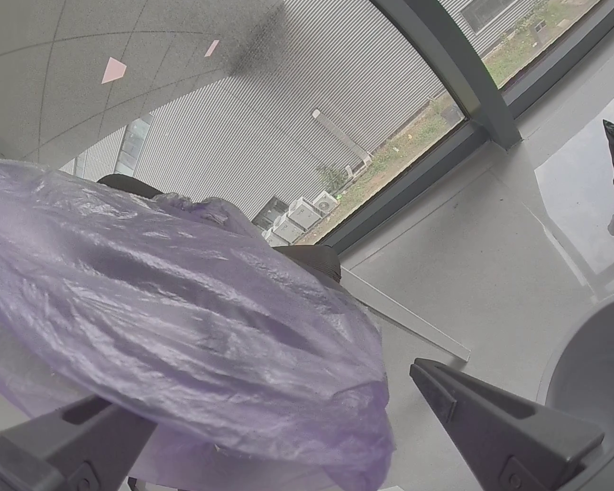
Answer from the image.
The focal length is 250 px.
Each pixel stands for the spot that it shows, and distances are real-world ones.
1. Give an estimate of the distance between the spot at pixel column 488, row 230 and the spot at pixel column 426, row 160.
318 mm
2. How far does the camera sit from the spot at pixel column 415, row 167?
768 mm
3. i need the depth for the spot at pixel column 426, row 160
737 mm
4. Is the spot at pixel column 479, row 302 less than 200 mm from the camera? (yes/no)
no
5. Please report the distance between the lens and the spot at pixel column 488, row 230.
536 mm
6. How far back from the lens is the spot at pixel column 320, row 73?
613 mm
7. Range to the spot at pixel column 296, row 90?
647 mm
